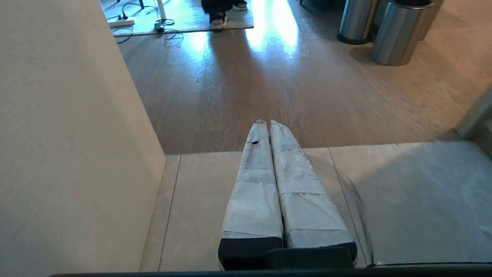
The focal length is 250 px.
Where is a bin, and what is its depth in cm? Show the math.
Location: (402, 27)
Edge pixels: (381, 23), (420, 37)
Size in the image = √((420 - 381)² + (37 - 23)²) = 41 px
Actual size ≈ 22.2 cm
Depth = focal length · actual size / size in the image = 250 · 22.2 / 41 = 135.4 cm
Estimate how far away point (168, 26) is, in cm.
194.5
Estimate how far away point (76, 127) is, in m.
0.492
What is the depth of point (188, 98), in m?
1.300
